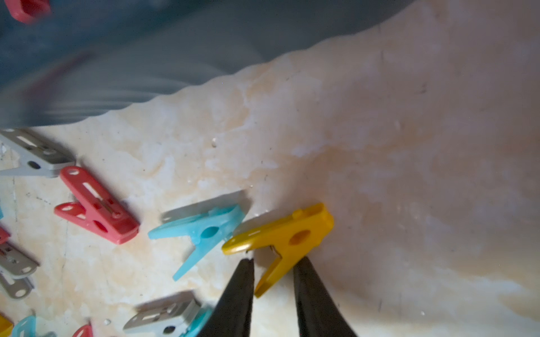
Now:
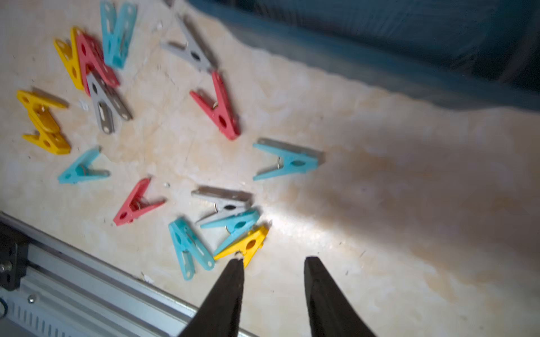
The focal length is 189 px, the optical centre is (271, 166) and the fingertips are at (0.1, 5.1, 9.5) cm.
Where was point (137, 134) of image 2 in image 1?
[52, 278]
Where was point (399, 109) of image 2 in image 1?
[308, 66]
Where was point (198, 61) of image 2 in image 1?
[39, 169]
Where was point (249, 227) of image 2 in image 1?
out of view
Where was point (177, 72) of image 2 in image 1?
[45, 189]
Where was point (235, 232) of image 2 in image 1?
out of view
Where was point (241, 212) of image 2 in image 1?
[186, 327]
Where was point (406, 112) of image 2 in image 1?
[321, 63]
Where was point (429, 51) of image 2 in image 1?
out of view
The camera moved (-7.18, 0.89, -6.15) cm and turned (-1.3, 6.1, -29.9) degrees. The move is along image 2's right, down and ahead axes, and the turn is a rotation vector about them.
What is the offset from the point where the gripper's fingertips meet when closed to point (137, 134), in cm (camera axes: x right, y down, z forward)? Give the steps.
In image 1: (52, 278)
Lens distortion: small
With the camera's turn undone = (52, 278) rotated by (1.3, -6.1, 29.9) degrees = (-32, 142)
Disparity in x = -32 - 137 = -169 px
Pixels from centre = -32 - 271 = -303 px
Depth = (focal length · move right - pixels from centre · move ahead) / disparity = (189 · (-7.18) - (-303) · (-6.15)) / (-169) = (-1357.02 - 1863.45) / (-169) = -3220.47 / (-169) = 19.1 cm
Right of the camera ≈ -13.6 cm
Down from the camera ≈ -3.0 cm
From the fingertips = (right, down, depth) - fingertips = (-13.6, -3.0, 19.1) - (0.1, 5.1, 9.5) = (-13.7, -8.1, 9.6) cm
Between the fingers? no
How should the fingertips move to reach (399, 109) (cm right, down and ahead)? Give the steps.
In image 1: (308, 66)
Lens distortion: small
With the camera's turn undone = (308, 66) rotated by (1.3, -6.1, 29.9) degrees = (334, 90)
Disparity in x = 334 - 399 = -65 px
Pixels from centre = 334 - 271 = 63 px
Depth = (focal length · move right - pixels from centre · move ahead) / disparity = (189 · (-7.18) - 63 · (-6.15)) / (-65) = (-1357.02 - (-387.45)) / (-65) = -969.57 / (-65) = 14.9 cm
Right of the camera ≈ 10.1 cm
Down from the camera ≈ -4.2 cm
From the fingertips = (right, down, depth) - fingertips = (10.1, -4.2, 14.9) - (0.1, 5.1, 9.5) = (10.0, -9.3, 5.4) cm
Between the fingers? no
